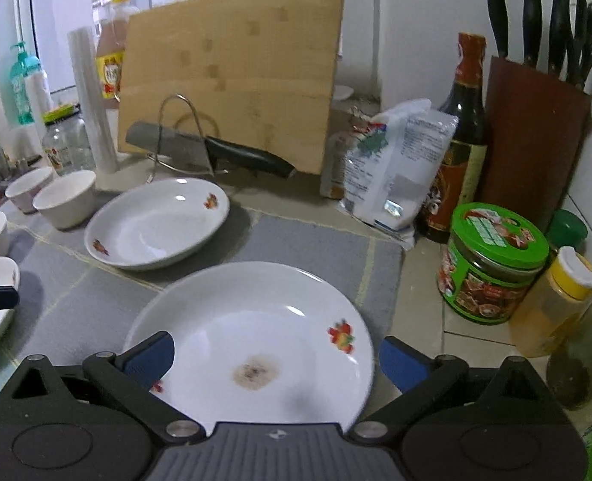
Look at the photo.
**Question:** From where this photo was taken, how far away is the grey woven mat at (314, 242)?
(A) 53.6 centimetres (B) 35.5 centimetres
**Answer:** B

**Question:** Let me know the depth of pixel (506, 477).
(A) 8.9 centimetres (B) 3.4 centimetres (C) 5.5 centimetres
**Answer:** B

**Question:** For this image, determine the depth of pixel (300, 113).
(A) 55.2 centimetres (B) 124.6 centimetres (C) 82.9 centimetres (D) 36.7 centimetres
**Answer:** D

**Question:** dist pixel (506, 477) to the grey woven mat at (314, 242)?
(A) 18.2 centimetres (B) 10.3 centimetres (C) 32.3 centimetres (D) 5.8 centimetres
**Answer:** C

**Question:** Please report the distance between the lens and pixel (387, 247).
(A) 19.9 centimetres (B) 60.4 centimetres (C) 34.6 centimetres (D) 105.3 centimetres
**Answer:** C

